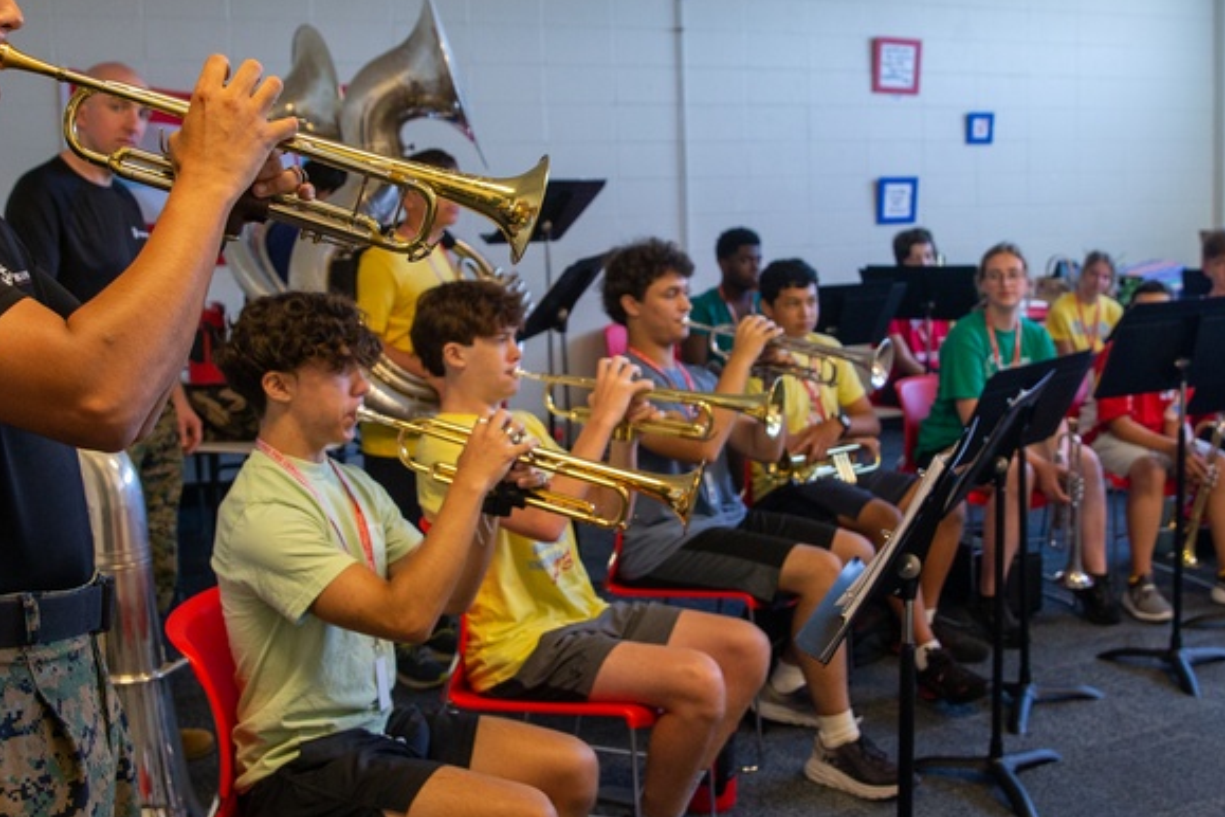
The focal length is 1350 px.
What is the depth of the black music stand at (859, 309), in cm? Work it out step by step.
Edge pixels: (818, 308), (898, 308)
Physical span: about 33.9 cm
Span in pixels = 898 - 818 = 80 px
Distance from the camera = focal length * physical span / span in pixels = 1350 * 33.9 / 80 = 572.1 cm
